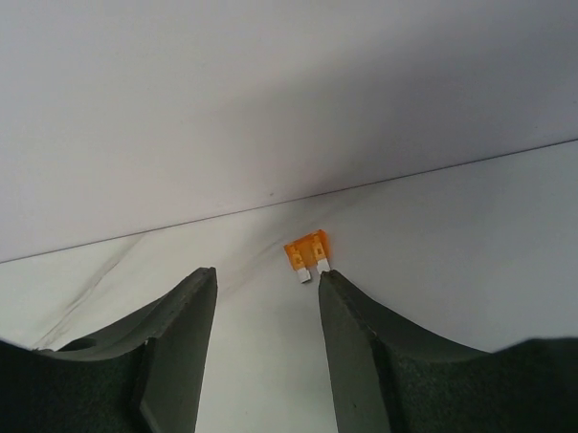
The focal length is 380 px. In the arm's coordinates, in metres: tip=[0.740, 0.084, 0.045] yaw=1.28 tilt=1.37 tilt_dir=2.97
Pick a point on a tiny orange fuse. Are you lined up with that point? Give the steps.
Tiny orange fuse: at (306, 252)
Going straight down, the gripper lands at: (286, 290)
Error right in the image ≈ 0.011 m
Error up in the image ≈ 0.015 m
Image right, in the arm's axes = (cos(yaw), sin(yaw)) = (cos(1.28), sin(1.28)) = (0.287, 0.958)
Image up, in the arm's axes = (-sin(yaw), cos(yaw)) = (-0.958, 0.287)
Move = error right · image right + error up · image up = 0.011 · (0.287, 0.958) + 0.015 · (-0.958, 0.287) = (-0.011, 0.015) m
Goal = tip + move = (0.740, 0.084) + (-0.011, 0.015) = (0.729, 0.099) m
Length of the move = √((-0.011)² + 0.015²) = 0.019 m
Lined up (within 0.02 m)? 0.019 < 0.02, so yes
